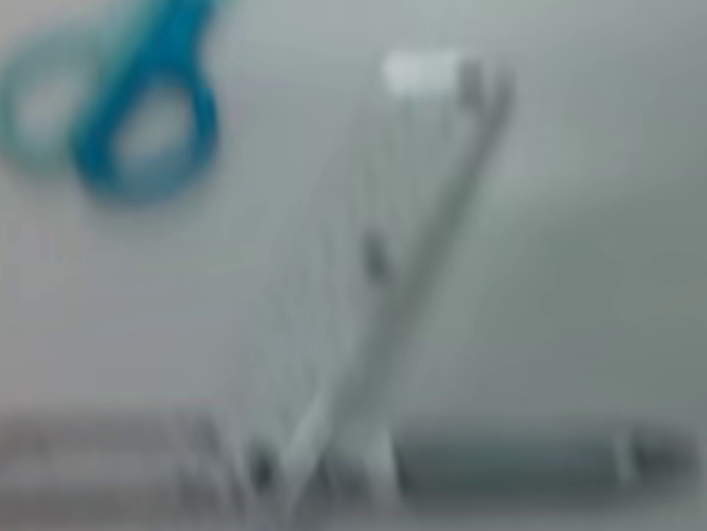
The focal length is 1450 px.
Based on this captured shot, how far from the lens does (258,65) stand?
31.3 cm

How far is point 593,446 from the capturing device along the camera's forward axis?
0.261m

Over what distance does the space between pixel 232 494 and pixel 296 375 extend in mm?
26

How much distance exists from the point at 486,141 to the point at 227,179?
54mm

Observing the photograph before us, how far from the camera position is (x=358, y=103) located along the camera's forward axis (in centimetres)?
30.5

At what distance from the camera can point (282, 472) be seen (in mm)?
266

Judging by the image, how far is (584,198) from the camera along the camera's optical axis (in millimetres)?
293

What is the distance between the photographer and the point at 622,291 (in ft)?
0.930

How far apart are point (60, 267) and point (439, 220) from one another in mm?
76

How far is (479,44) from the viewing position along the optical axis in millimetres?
311

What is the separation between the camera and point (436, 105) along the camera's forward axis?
30.3 centimetres

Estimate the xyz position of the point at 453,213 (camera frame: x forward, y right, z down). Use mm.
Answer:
(291, 20, -11)

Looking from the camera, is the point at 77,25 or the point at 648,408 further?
the point at 77,25

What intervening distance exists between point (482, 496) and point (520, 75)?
0.312 feet

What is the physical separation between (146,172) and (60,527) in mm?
75

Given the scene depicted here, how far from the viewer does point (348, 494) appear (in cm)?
26.4

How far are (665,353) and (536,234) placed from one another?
35 millimetres

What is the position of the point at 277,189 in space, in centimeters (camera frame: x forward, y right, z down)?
(29.7, -1.6, -1.6)

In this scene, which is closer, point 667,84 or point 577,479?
point 577,479

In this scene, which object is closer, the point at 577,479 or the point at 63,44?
the point at 577,479

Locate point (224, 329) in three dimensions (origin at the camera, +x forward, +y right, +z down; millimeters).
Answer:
(281, -25, 12)
